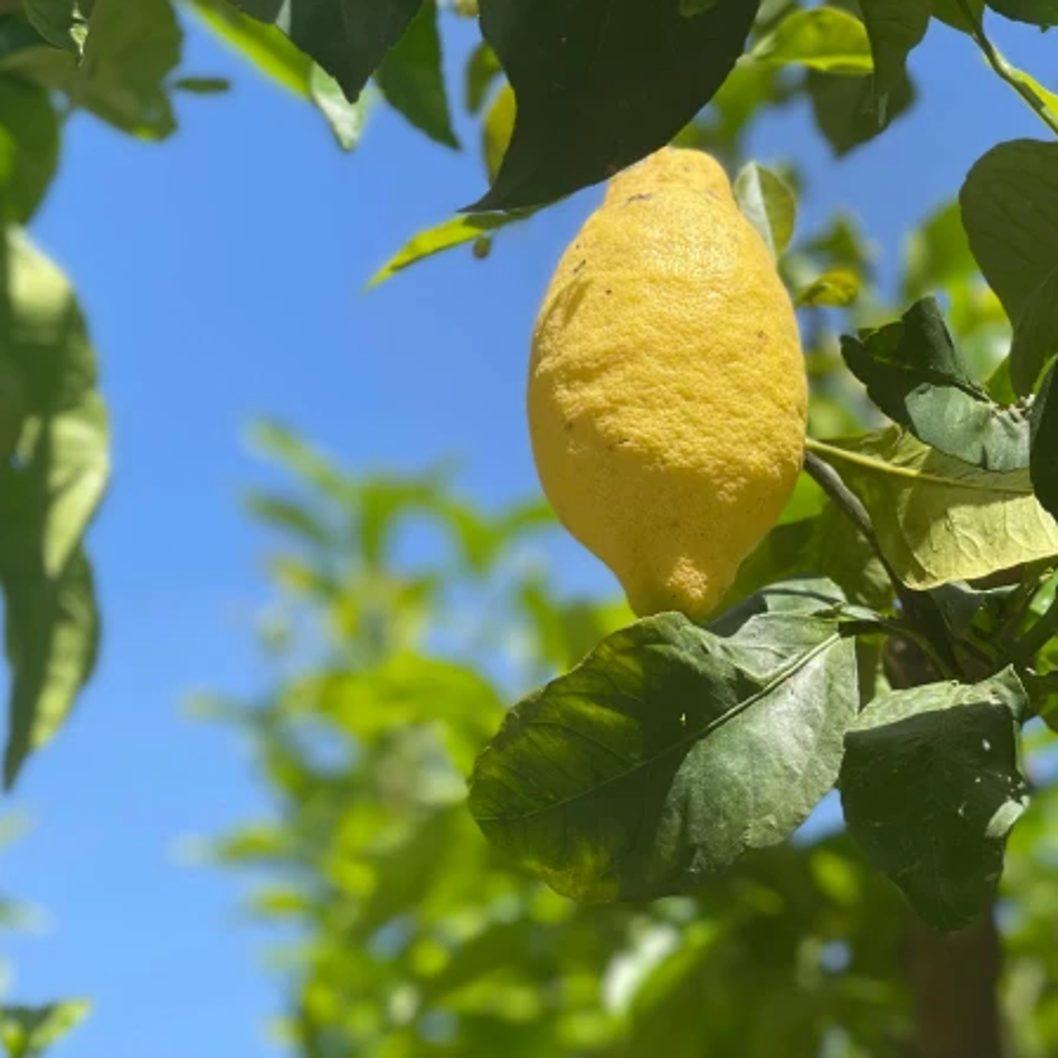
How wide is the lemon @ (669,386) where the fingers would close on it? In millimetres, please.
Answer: 61 mm
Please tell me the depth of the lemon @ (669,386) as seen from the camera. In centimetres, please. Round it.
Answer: 63 cm
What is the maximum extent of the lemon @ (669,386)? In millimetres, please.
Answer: 102 mm
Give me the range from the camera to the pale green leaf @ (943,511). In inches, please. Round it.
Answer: 26 in
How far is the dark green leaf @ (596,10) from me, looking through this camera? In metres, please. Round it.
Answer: 0.59 m
